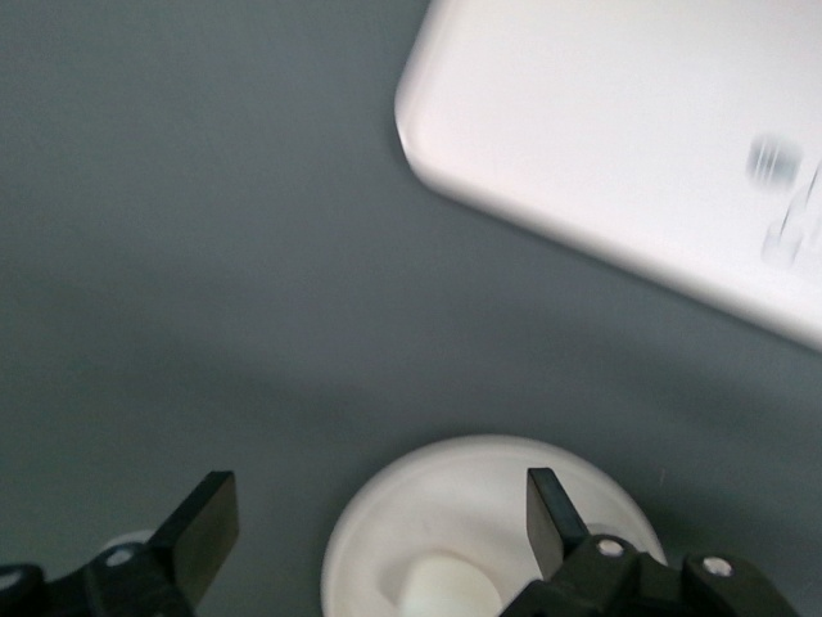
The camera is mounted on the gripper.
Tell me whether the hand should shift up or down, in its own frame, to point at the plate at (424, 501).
down
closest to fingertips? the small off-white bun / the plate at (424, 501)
the plate
